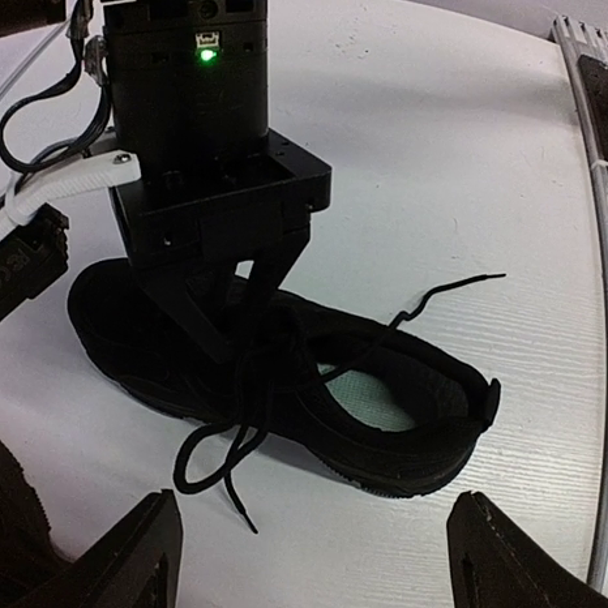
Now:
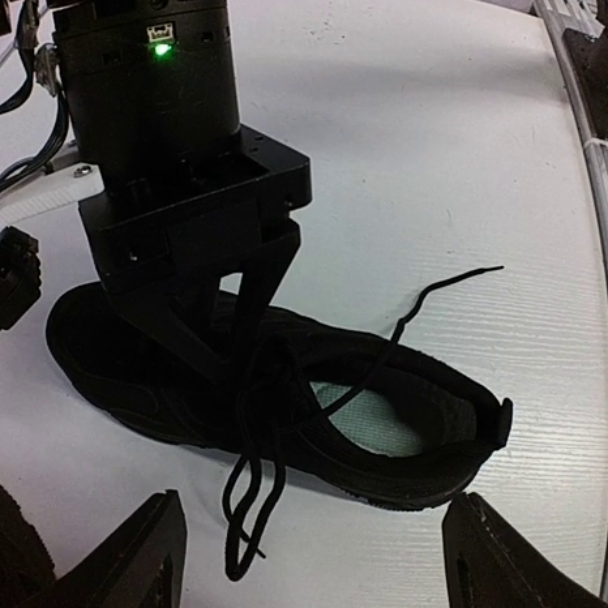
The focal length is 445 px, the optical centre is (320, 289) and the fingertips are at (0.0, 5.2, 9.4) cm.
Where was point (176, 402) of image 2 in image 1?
[186, 369]
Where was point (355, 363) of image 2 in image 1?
[355, 344]
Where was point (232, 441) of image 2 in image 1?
[236, 409]
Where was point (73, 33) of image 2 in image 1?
[126, 30]
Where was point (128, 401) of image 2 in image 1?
[140, 367]
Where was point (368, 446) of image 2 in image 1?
[364, 419]
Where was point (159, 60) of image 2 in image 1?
[204, 65]
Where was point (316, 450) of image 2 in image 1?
[312, 417]
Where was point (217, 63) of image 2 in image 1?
[254, 71]
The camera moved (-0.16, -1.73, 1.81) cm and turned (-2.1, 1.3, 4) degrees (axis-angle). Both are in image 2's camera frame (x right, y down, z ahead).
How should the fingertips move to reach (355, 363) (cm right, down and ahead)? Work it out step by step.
Match in image 1: (355, 344)
Lens distortion: small
Without the rotation = (355, 344) rotated by (2.1, -1.3, -4) degrees = (348, 325)
Parallax in y = 325 - 363 = -38 px
Pixels from centre = 325 - 289 = 36 px
Depth = (focal length * move down - pixels from centre * move ahead) / parallax = (445 * (-1.73) - 36 * 1.81) / (-38) = (-769.85 - 65.16) / (-38) = -835.01 / (-38) = 22.0 cm
Right of the camera = (x - centre x) * depth / focal length = (355 - 320) * 22.0 / 445 = 1.7 cm
Down from the camera = (y - centre y) * depth / focal length = (363 - 289) * 22.0 / 445 = 3.7 cm
Offset = (right, down, depth) - fingertips = (1.7, 3.7, 22.0) - (0.0, 5.2, 9.4) = (1.7, -1.5, 12.6) cm
Would closing now pinch that exact spot? no
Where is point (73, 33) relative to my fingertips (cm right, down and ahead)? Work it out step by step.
Match in image 1: (126, 30)
Lens distortion: too large to triangulate
Depth ~ 9.3 cm
Right of the camera ~ -6.6 cm
Down from the camera ~ -6.9 cm
Offset = (right, down, depth) - fingertips = (-6.6, -6.9, 9.3) - (0.0, 5.2, 9.4) = (-6.6, -12.1, -0.1) cm
Would closing now pinch that exact spot? no
